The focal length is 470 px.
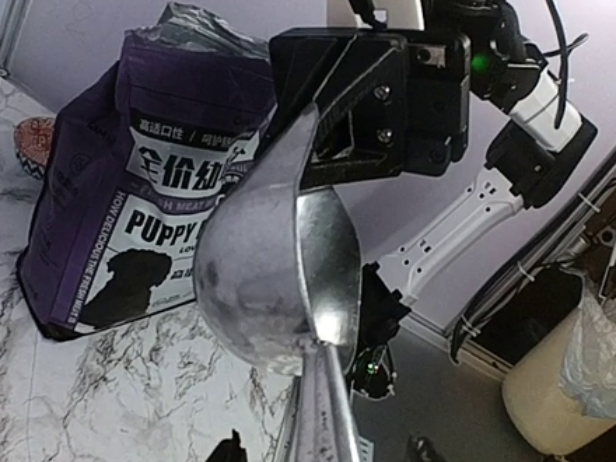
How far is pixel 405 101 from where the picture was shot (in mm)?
216

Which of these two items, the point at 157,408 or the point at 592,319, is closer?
the point at 157,408

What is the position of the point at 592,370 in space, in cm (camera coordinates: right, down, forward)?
(42.0, 21.1, 59.3)

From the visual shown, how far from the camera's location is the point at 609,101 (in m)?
0.623

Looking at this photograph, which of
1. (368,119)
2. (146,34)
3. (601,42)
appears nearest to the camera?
(368,119)

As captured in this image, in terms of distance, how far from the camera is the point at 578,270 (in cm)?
72.7

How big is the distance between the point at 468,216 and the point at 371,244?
0.959 ft

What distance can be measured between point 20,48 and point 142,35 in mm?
619

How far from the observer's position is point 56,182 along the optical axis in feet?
1.248

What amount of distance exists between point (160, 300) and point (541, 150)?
1.464 ft

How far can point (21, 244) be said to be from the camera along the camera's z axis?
19.12 inches

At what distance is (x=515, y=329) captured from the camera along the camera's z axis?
0.828 meters

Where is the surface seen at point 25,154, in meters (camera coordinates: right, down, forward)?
(-0.359, -0.094, 0.523)

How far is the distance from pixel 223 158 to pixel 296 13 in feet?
1.218

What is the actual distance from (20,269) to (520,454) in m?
0.784

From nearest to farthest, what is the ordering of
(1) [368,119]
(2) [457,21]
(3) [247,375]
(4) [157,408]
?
(1) [368,119] → (2) [457,21] → (4) [157,408] → (3) [247,375]

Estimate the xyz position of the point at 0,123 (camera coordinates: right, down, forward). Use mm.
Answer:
(-469, -158, 604)

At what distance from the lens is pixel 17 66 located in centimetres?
75.3

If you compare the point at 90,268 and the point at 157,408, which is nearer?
the point at 90,268

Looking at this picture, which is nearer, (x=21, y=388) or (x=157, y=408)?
(x=21, y=388)

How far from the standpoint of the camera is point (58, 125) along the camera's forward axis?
378 millimetres

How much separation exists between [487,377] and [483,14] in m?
0.731

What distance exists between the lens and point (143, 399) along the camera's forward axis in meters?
0.438
